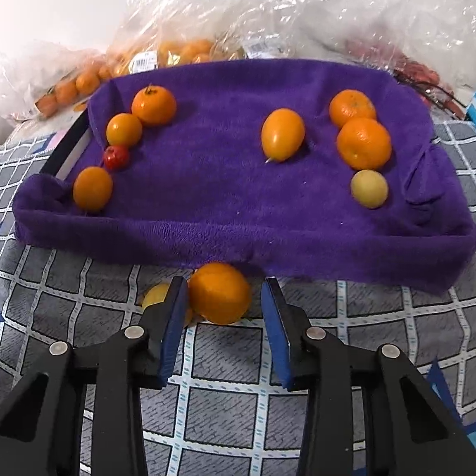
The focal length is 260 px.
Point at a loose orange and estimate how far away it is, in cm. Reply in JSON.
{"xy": [219, 292], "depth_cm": 11.7}
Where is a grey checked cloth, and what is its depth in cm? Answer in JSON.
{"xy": [219, 406], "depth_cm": 10.7}
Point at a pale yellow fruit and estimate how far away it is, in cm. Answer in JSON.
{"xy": [368, 188], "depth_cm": 13.7}
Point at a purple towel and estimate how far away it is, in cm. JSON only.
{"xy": [219, 207], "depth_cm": 17.0}
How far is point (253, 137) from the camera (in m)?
0.200
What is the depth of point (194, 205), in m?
0.174
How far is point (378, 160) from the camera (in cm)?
14.7
